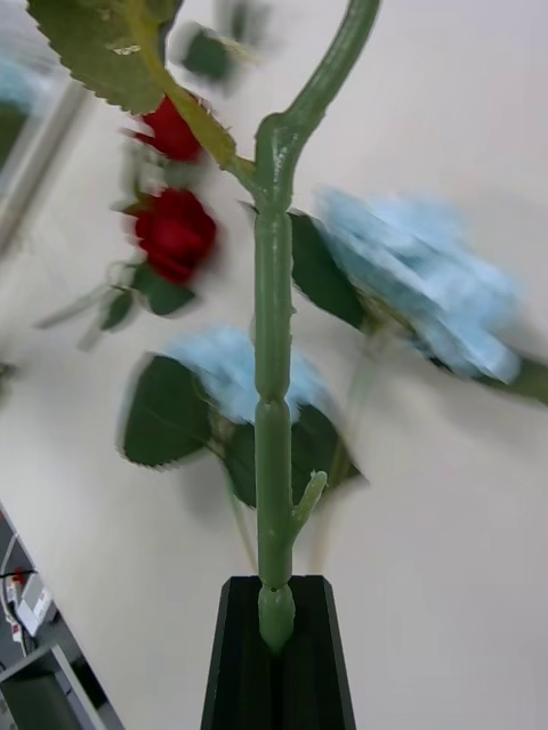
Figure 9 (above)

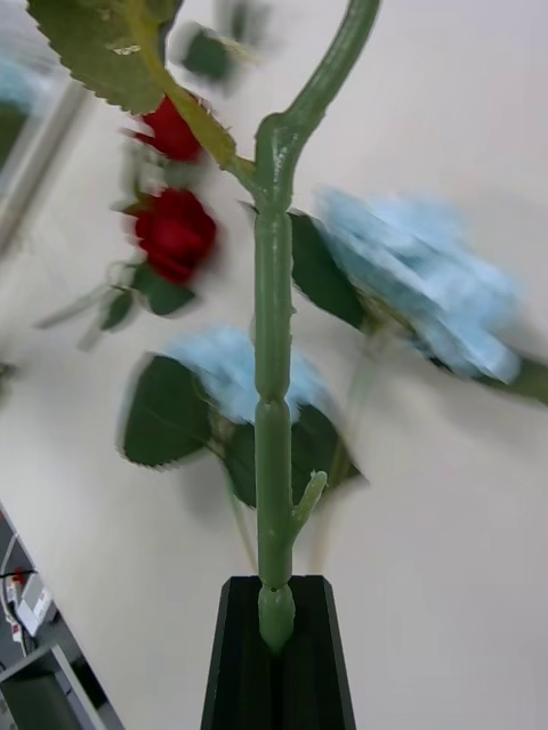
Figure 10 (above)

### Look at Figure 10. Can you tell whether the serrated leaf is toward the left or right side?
left

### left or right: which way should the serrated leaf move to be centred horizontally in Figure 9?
right

